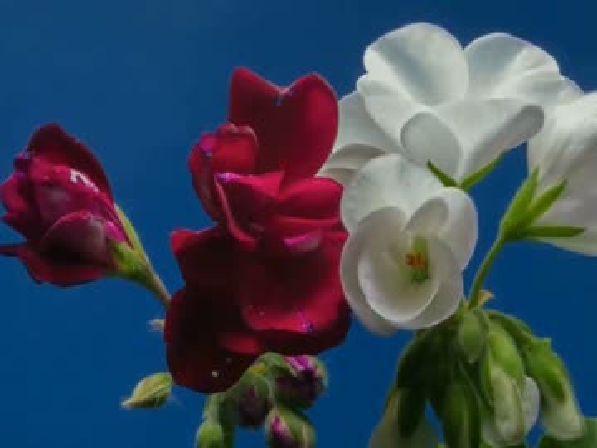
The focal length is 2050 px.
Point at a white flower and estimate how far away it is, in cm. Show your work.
Pixel: (445, 100)
Opposite edges: (342, 123), (567, 80)
Size in pixels = √((567 − 342)² + (123 − 80)²) = 229 px
Actual size ≈ 3.6 cm
Distance = focal length × actual size / size in pixels = 2050 × 3.6 / 229 = 32.2 cm
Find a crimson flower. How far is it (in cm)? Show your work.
Pixel: (261, 236)
Opposite edges: (224, 389), (294, 83)
Size in pixels = √((294 − 224)² + (389 − 83)²) = 314 px
Actual size ≈ 4.7 cm
Distance = focal length × actual size / size in pixels = 2050 × 4.7 / 314 = 30.7 cm
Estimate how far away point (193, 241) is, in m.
0.303
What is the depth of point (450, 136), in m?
0.307
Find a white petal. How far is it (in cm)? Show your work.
Pixel: (470, 133)
Opposite edges: (403, 146), (543, 116)
Size in pixels = √((543 − 403)² + (146 − 116)²) = 143 px
Actual size ≈ 2.1 cm
Distance = focal length × actual size / size in pixels = 2050 × 2.1 / 143 = 30.1 cm
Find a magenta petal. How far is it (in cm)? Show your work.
Pixel: (286, 121)
Opposite edges: (232, 73), (327, 156)
Size in pixels = √((327 − 232)² + (156 − 73)²) = 126 px
Actual size ≈ 1.9 cm
Distance = focal length × actual size / size in pixels = 2050 × 1.9 / 126 = 30.9 cm
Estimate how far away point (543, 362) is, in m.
0.312
